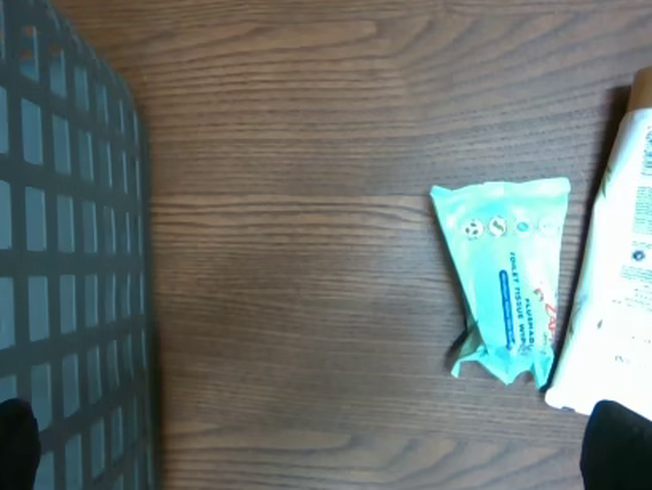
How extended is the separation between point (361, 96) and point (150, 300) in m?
0.207

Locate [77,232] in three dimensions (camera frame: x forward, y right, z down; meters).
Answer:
(0.248, -0.122, -0.006)

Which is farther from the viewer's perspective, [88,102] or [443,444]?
[443,444]

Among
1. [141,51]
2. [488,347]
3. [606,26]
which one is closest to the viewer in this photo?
[488,347]

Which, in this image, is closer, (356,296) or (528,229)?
(528,229)

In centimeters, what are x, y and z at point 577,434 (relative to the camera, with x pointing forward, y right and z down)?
(34.0, 16.2, 12.3)

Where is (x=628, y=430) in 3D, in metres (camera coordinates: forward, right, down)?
(0.083, 0.048, 0.029)

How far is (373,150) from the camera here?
359mm

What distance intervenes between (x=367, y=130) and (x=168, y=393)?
235mm

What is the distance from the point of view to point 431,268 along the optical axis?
35.2cm

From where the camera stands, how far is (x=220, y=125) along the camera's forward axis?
370 mm

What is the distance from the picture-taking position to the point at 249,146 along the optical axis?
368 mm

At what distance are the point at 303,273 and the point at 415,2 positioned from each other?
20.2cm

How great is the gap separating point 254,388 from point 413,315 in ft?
0.402

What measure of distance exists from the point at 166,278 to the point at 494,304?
0.736 feet

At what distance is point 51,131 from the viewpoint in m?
0.227

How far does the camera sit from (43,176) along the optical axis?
0.218m

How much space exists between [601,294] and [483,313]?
7.4 centimetres

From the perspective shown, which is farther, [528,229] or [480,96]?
[480,96]

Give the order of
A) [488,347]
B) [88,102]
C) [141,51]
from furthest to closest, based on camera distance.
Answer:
[141,51] > [488,347] > [88,102]

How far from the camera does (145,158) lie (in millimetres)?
365

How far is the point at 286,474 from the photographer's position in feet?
1.177

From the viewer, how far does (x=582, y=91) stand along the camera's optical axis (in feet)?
1.135
